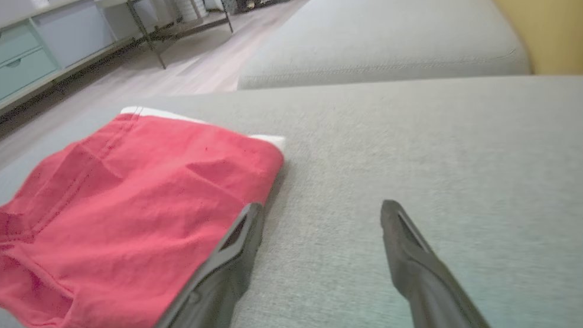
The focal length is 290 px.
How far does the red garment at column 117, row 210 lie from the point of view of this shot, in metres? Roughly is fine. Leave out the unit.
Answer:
0.18
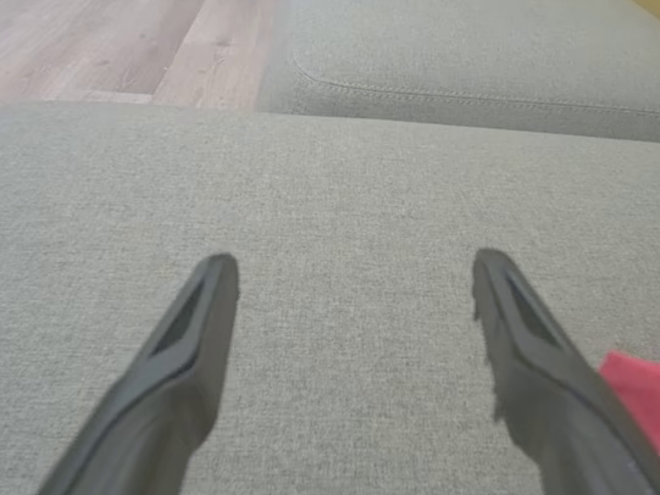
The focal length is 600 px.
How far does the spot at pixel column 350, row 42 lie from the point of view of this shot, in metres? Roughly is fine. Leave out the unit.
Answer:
0.63
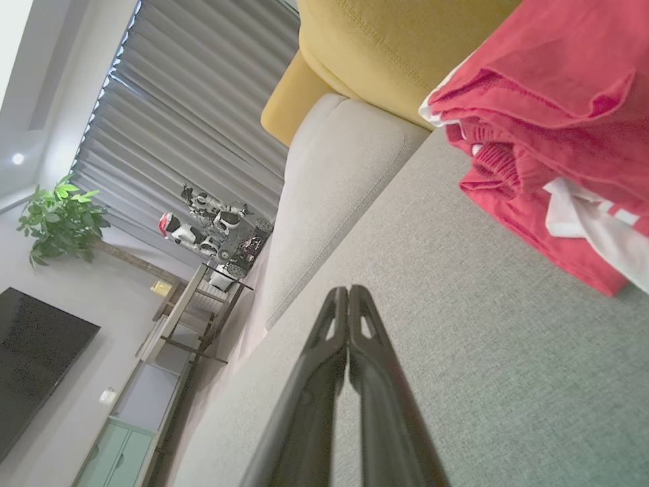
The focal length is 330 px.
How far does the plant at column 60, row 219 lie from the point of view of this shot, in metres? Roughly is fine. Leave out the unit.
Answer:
3.07
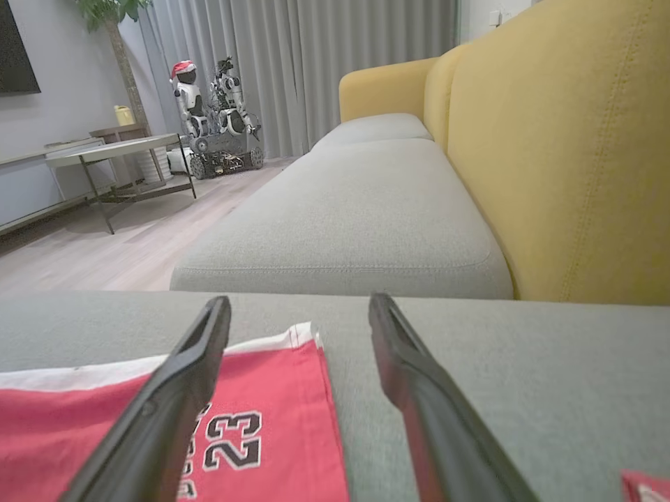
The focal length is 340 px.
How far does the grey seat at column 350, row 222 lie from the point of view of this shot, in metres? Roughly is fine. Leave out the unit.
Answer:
0.59
